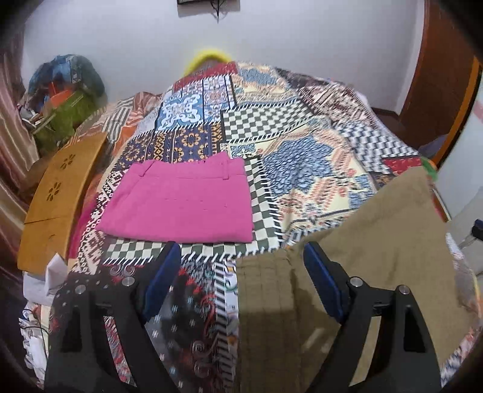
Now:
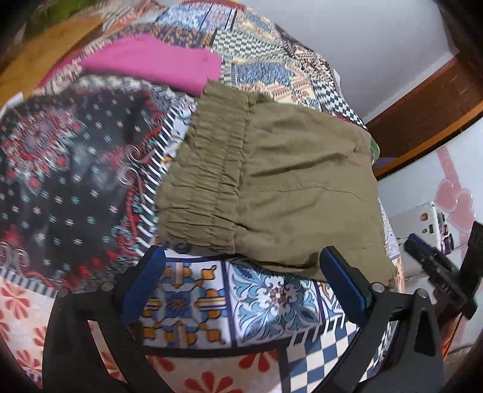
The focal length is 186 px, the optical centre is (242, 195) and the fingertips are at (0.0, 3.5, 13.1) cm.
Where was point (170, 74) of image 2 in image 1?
[198, 232]
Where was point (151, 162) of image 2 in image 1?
[219, 348]
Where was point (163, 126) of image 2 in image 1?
[216, 308]
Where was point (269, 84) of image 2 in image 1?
[308, 188]
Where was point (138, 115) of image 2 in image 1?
[186, 309]
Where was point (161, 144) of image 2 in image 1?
[221, 326]
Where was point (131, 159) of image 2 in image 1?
[199, 355]
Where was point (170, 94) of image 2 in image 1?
[208, 255]
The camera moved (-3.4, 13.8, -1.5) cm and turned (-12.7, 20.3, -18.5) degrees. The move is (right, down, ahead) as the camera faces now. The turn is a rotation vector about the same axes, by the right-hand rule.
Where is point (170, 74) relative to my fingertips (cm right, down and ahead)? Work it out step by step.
Same point in image 1: (198, 232)
Lens distortion: too large to triangulate
Depth ≈ 21.6 cm
Right of the camera ≈ -10.5 cm
Down from the camera ≈ -17.7 cm
Offset = (right, down, depth) − fingertips = (-10.5, -17.7, 21.6) − (0.0, 3.5, 13.1) = (-10.5, -21.2, 8.5) cm
If I closed now, would that point be between the fingertips? no
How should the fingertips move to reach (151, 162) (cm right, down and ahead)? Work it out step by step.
Same point in image 1: (219, 348)
Lens distortion: too large to triangulate
Depth ≈ 16.6 cm
Right of the camera ≈ -9.0 cm
Down from the camera ≈ -3.2 cm
Offset = (right, down, depth) − fingertips = (-9.0, -3.2, 16.6) − (0.0, 3.5, 13.1) = (-9.0, -6.7, 3.5) cm
If I closed now, would that point be between the fingertips? no
